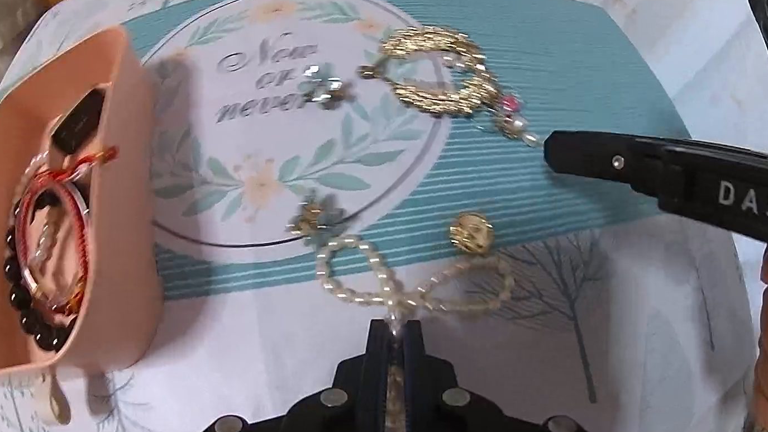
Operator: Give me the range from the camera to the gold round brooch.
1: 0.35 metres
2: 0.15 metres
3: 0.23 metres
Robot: 2
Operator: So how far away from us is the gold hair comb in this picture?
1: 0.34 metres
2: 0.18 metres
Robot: 2
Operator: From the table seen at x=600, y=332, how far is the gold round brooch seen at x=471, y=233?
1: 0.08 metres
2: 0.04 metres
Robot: 1
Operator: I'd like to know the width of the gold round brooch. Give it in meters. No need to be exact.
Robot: 0.02 metres.
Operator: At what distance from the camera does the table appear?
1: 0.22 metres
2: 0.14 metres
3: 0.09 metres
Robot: 2
